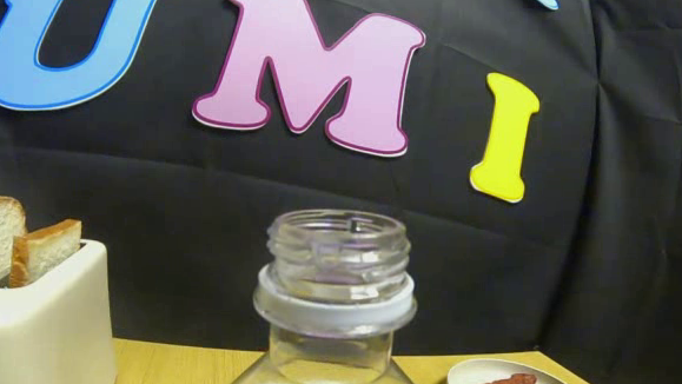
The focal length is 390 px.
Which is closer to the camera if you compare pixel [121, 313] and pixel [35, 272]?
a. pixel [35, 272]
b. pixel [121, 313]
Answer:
a.
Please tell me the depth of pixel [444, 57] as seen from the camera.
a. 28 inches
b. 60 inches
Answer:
a.
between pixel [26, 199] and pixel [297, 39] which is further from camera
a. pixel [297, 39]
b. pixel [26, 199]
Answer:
a.
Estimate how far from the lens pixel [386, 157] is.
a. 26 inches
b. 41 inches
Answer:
a.
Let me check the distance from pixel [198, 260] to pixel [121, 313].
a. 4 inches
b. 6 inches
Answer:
b.
